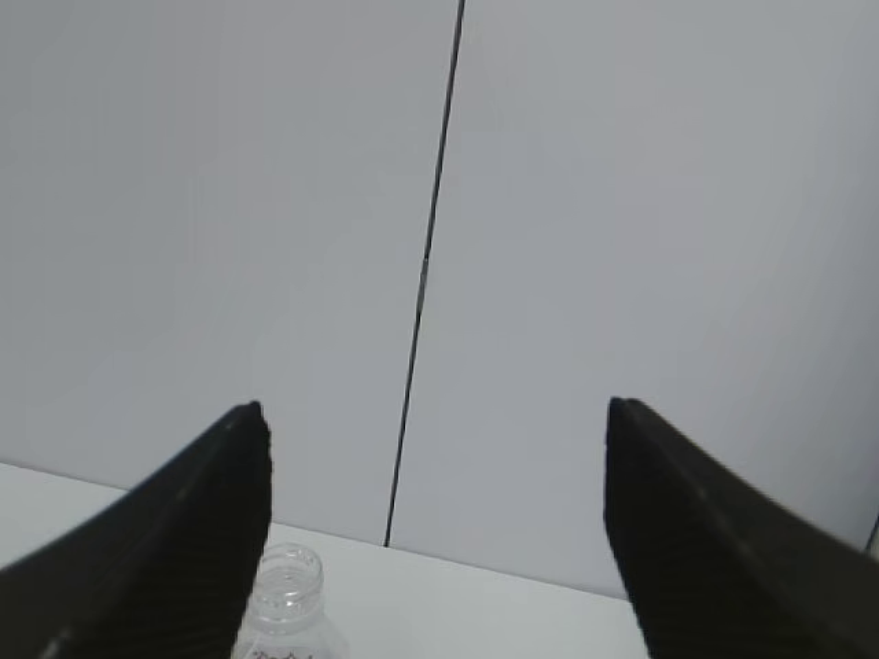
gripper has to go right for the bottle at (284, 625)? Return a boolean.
False
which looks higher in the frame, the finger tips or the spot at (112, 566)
The finger tips.
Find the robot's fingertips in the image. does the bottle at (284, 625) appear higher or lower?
Lower.
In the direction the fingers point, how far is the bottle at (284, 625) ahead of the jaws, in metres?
0.095 m.
